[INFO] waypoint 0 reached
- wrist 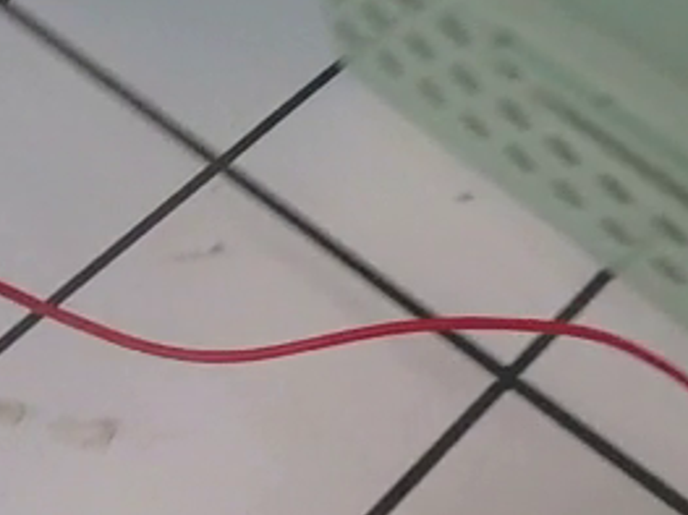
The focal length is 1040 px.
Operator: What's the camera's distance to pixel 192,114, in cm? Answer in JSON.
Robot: {"value_cm": 29.4}
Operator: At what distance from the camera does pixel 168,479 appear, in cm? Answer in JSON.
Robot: {"value_cm": 23.2}
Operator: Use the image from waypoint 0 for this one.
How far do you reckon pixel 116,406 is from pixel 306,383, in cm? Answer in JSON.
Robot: {"value_cm": 4.4}
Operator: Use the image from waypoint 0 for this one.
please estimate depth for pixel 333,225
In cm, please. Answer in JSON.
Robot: {"value_cm": 26.3}
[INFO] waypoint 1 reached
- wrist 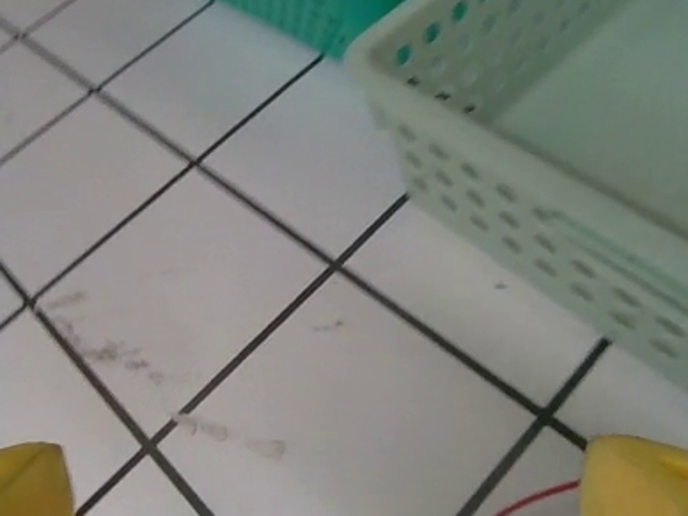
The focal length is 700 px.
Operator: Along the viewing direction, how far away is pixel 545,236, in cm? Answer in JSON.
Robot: {"value_cm": 22.3}
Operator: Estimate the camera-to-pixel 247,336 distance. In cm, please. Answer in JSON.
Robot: {"value_cm": 27.8}
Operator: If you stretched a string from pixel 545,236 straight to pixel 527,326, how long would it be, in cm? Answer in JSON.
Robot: {"value_cm": 4.6}
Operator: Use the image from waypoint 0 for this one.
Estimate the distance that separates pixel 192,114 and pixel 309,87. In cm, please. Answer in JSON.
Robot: {"value_cm": 3.2}
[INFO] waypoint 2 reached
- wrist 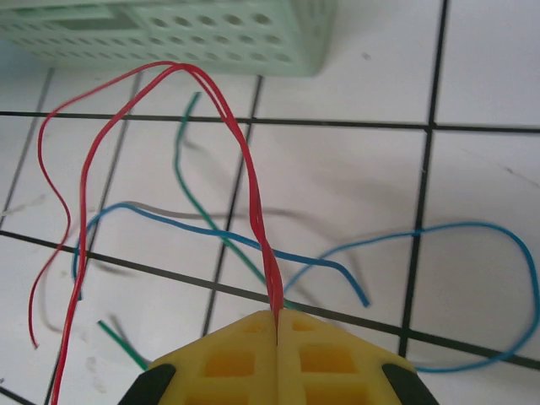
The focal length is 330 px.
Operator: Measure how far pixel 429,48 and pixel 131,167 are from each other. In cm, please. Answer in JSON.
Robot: {"value_cm": 19.6}
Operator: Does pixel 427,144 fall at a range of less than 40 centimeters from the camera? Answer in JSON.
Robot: {"value": true}
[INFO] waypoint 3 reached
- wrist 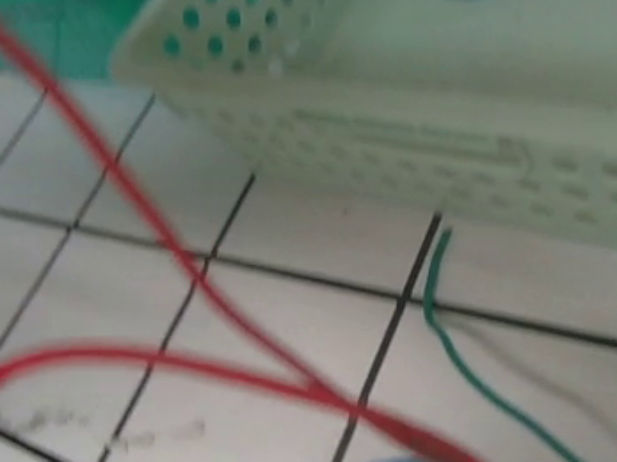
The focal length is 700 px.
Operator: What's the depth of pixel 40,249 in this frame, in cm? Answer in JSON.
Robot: {"value_cm": 38.1}
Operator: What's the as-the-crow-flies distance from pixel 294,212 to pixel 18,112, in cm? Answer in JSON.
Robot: {"value_cm": 25.0}
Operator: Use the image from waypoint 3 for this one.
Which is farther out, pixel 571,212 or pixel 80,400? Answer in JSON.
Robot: {"value": "pixel 80,400"}
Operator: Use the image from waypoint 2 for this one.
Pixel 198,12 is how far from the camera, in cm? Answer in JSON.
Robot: {"value_cm": 15.2}
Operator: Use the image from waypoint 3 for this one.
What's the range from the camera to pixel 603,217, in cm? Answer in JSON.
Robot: {"value_cm": 19.9}
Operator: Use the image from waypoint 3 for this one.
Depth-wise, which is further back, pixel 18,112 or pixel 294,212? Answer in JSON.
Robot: {"value": "pixel 18,112"}
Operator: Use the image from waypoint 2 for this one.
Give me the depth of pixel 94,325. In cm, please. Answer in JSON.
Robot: {"value_cm": 20.9}
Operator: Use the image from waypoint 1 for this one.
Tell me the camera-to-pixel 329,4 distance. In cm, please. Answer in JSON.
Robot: {"value_cm": 28.9}
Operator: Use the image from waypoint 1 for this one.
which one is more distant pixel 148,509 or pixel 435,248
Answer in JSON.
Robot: {"value": "pixel 435,248"}
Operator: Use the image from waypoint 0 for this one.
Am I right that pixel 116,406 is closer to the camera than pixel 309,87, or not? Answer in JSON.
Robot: {"value": true}
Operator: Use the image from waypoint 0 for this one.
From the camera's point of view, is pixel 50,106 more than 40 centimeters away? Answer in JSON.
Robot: {"value": false}
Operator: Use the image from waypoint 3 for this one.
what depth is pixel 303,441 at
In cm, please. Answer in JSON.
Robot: {"value_cm": 24.3}
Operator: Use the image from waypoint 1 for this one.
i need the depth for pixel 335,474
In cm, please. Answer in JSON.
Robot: {"value_cm": 24.0}
